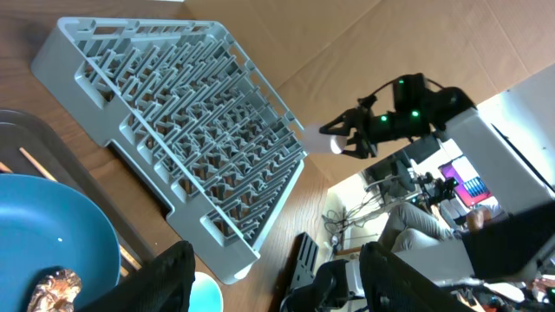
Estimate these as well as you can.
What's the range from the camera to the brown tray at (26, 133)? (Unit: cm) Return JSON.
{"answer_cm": 37.7}

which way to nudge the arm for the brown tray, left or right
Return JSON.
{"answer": "left"}

